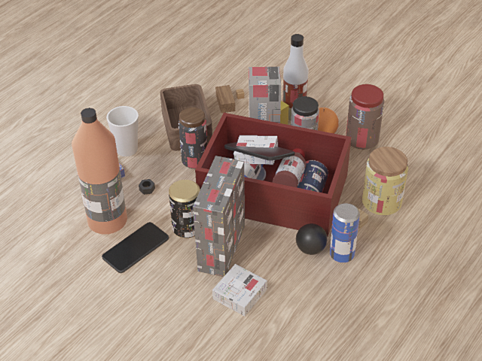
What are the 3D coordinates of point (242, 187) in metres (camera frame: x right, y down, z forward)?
(0.002, 0.015, 1.769)

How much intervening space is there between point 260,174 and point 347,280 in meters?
0.35

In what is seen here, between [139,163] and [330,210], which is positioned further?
[139,163]

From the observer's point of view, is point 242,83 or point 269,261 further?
point 242,83

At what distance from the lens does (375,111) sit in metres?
1.97

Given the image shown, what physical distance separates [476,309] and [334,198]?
367 millimetres

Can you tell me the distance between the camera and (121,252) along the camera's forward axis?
1.82m

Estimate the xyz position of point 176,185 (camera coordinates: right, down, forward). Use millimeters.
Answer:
(-136, 10, 1799)

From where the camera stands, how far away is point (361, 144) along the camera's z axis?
6.667 ft

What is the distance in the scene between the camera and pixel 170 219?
6.222ft

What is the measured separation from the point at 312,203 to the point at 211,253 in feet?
0.80

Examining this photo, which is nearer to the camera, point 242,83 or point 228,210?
point 228,210

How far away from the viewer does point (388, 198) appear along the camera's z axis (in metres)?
1.85

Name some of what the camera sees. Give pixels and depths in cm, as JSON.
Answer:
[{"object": "can", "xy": [344, 232], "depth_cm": 173.0}, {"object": "cup", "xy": [124, 129], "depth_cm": 197.1}]

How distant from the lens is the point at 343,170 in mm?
1892

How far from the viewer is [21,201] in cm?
194.1

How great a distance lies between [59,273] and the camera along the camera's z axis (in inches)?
70.47

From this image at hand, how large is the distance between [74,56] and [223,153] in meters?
0.59
